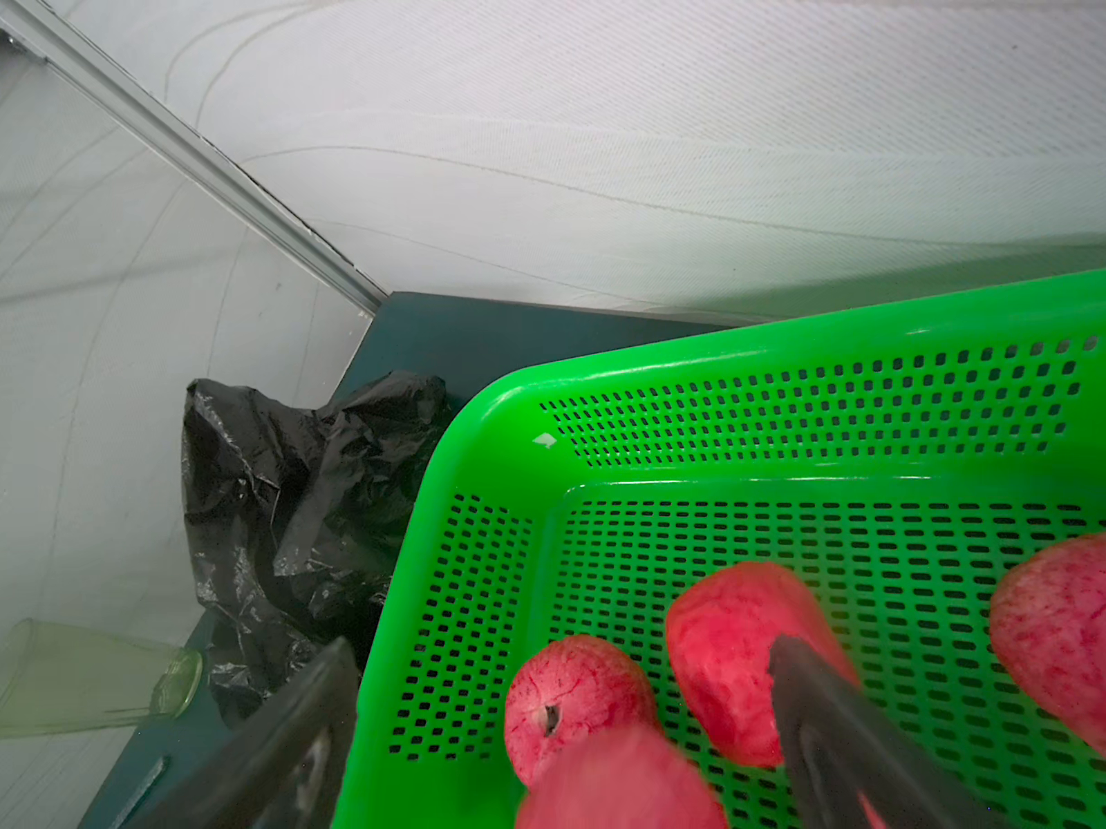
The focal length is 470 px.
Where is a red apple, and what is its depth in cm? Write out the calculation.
Location: (577, 692)
Endpoints: (505, 731), (640, 669)
Size in the image = √((640 - 505)² + (731 - 669)²) = 149 px
Real size ≈ 6.8 cm
Distance from the camera = focal length × real size / size in the image = 470 × 6.8 / 149 = 21.4 cm
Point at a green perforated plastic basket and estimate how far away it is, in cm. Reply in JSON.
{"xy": [886, 447], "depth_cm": 22.9}
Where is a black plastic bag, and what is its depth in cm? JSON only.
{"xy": [301, 485], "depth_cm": 28.9}
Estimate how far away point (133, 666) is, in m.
0.436
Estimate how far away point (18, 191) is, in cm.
39.1
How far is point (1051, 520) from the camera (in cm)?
20.7
